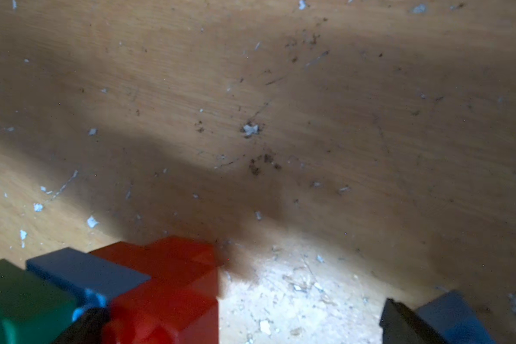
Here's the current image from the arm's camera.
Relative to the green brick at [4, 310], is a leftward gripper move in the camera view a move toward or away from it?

toward

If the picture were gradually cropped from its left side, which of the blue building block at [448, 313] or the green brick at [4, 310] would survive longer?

the blue building block

